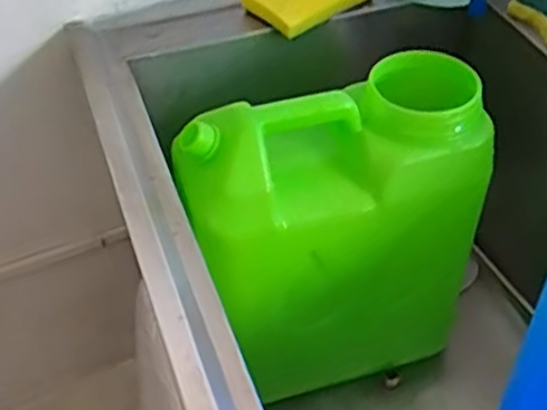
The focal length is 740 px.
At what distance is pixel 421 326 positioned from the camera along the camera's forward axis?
909 mm

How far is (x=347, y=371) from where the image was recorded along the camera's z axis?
0.933 meters

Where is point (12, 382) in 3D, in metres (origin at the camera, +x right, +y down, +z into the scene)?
(-0.443, 0.302, 1.252)

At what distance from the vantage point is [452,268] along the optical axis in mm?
851

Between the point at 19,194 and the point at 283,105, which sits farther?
the point at 19,194

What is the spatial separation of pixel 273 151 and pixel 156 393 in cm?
44.6

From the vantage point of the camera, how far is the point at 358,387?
0.962 m

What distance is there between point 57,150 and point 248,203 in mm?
410

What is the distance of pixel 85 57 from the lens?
2.850ft

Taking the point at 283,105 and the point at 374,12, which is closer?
the point at 283,105

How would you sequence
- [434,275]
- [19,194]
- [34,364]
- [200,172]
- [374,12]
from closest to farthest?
[200,172], [434,275], [374,12], [19,194], [34,364]

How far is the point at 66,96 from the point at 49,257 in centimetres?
29.3

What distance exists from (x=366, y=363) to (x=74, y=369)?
0.614m

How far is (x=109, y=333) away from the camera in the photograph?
51.06 inches

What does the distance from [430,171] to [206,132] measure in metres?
0.227

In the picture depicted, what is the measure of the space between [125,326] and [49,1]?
0.647 metres

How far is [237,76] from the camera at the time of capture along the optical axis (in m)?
0.921

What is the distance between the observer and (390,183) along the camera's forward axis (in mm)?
730

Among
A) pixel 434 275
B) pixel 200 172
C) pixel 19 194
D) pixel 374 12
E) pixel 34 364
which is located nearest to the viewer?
pixel 200 172

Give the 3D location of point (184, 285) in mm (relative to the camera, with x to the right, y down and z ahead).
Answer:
(-74, 66, 606)

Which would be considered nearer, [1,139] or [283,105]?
[283,105]

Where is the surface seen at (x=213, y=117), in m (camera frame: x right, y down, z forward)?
(-0.060, -0.087, 0.735)

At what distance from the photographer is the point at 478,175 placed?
2.532ft
